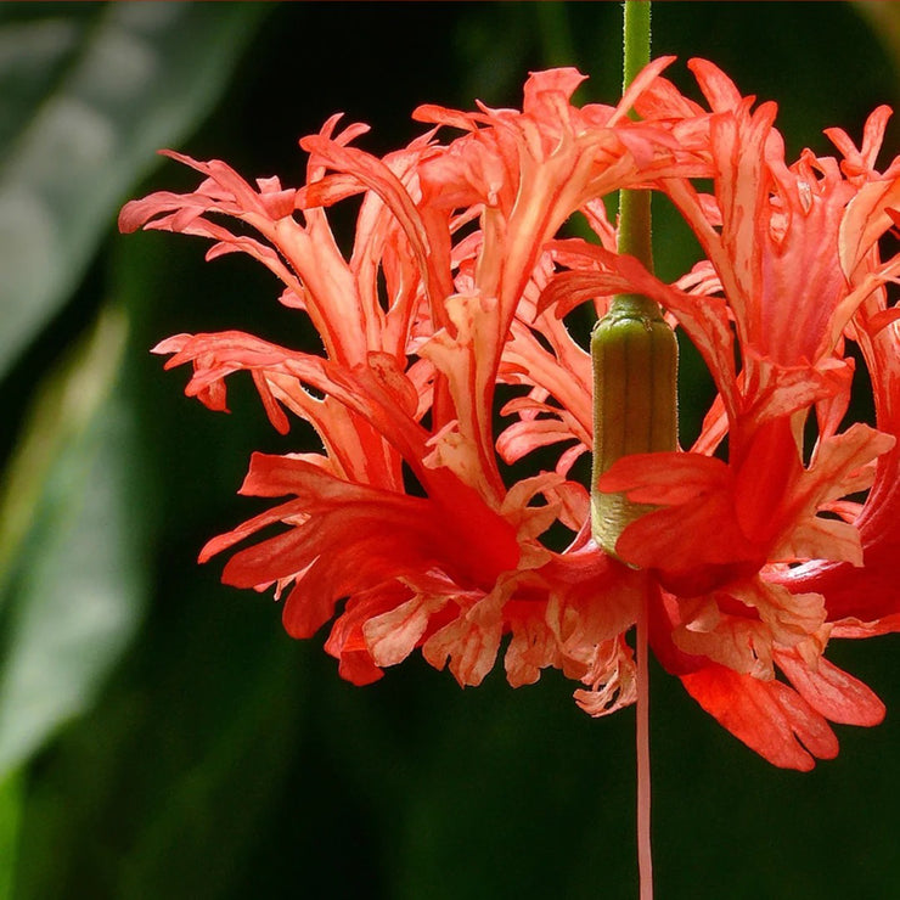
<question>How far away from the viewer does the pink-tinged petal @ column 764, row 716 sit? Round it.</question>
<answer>Around 14 centimeters.</answer>
